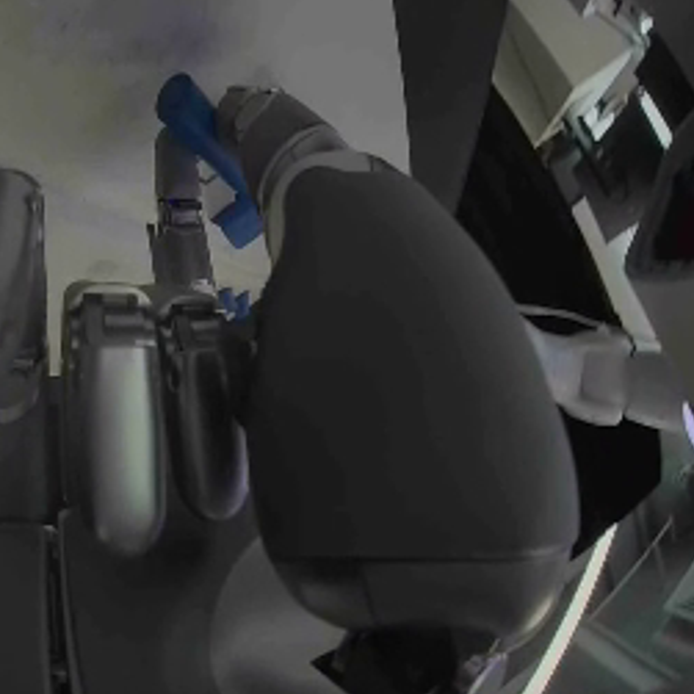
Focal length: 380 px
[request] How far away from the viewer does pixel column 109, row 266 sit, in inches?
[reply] I'd estimate 7.5 in.
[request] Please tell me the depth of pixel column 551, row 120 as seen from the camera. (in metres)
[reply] About 1.373 m.
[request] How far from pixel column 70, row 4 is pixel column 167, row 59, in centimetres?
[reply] About 4.6 cm apart.
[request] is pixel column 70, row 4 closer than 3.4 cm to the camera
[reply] no
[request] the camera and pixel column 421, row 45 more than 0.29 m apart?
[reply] no
